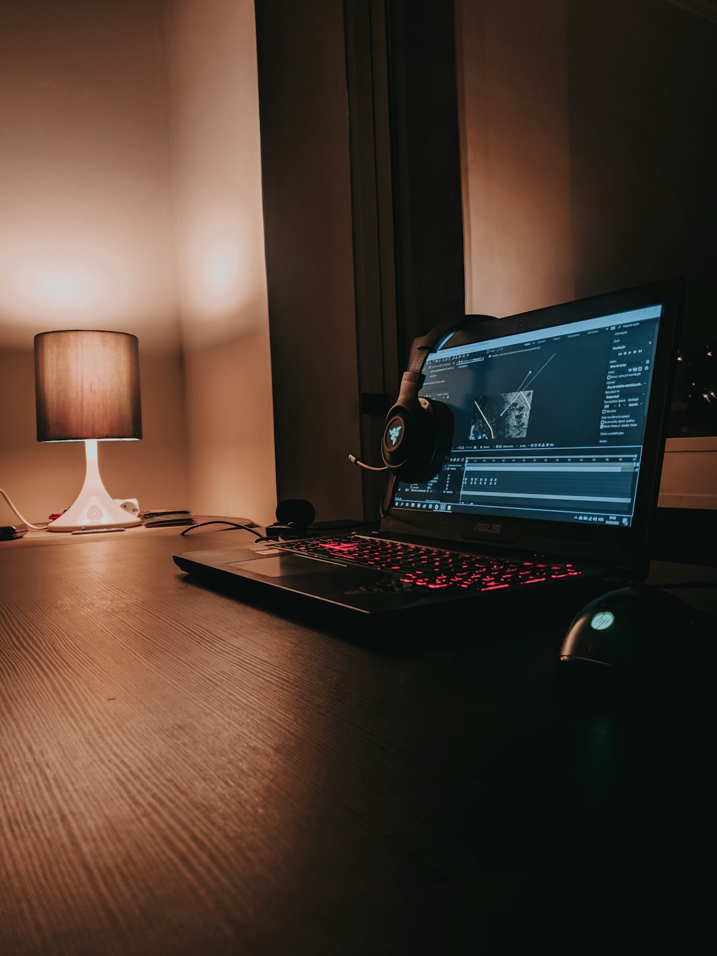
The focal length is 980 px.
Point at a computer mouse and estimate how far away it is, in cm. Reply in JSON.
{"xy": [628, 640], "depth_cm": 56.9}
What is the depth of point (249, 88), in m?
1.74
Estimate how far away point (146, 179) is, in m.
2.12
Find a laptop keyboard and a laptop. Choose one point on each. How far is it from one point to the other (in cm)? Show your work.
Laptop keyboard: at (432, 563), depth: about 82.3 cm
Laptop: at (506, 469), depth: about 92.8 cm
Difference in the image plane: about 11.1 cm
Depth difference = 92.8 - 82.3 = 10.5 cm
Total distance = sqrt(difference in the image plane^2 + depth difference^2) = sqrt(11.1^2 + 10.5^2) = 15.3 cm
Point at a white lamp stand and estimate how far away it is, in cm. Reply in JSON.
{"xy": [93, 503], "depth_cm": 167.6}
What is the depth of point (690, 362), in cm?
106.4
